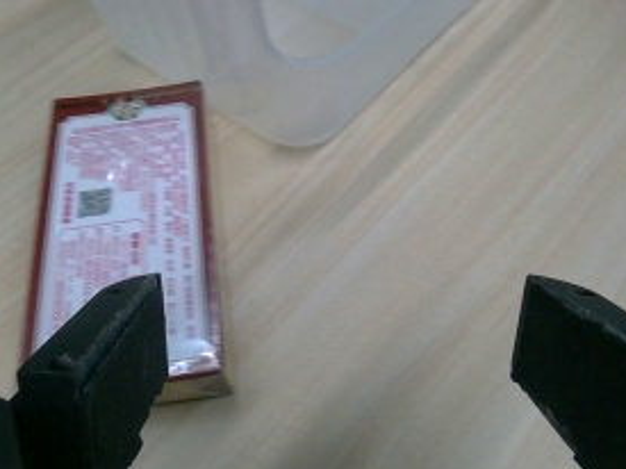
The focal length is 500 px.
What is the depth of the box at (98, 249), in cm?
16.7
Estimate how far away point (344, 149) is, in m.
0.21
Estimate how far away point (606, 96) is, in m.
0.22
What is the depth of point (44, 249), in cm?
16.3
